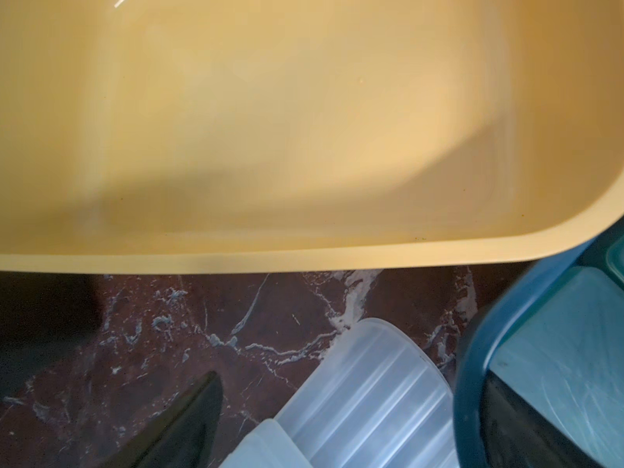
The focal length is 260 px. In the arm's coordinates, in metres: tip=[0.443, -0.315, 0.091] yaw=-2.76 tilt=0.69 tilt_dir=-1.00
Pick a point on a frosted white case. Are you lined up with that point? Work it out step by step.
Frosted white case: pixel (370, 389)
Where the gripper would land if it went straight down: (362, 349)
Gap right in the picture ≈ 0.004 m
Gap up in the picture ≈ -0.020 m
Picture right, in the arm's axes = (cos(yaw), sin(yaw)) = (cos(-2.76), sin(-2.76)) = (-0.928, -0.372)
Picture up, in the arm's axes = (-sin(yaw), cos(yaw)) = (0.372, -0.928)
Move = gap right × picture right + gap up × picture up = 0.004 × (-0.928, -0.372) + (-0.020) × (0.372, -0.928) = (-0.011, 0.017) m
Goal = tip + move = (0.443, -0.315) + (-0.011, 0.017) = (0.432, -0.298) m
Distance to move = √((-0.011)² + 0.017²) = 0.02025 m
Lined up (within 0.02 m)? 0.02025 ≥ 0.02, so no
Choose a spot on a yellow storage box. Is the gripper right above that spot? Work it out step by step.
Yellow storage box: pixel (296, 122)
Where the gripper would land if it went straight down: (362, 349)
Gap right in the picture ≈ -0.044 m
Gap up in the picture ≈ 0.142 m
Picture right, in the arm's axes = (cos(yaw), sin(yaw)) = (cos(-2.76), sin(-2.76)) = (-0.928, -0.372)
Picture up, in the arm's axes = (-sin(yaw), cos(yaw)) = (0.372, -0.928)
Move = gap right × picture right + gap up × picture up = -0.044 × (-0.928, -0.372) + 0.142 × (0.372, -0.928) = (0.094, -0.115) m
Goal = tip + move = (0.443, -0.315) + (0.094, -0.115) = (0.537, -0.430) m
Distance to move = √(0.094² + (-0.115)²) = 0.149 m
Lined up (within 0.02 m)? 0.149 ≥ 0.02, so no
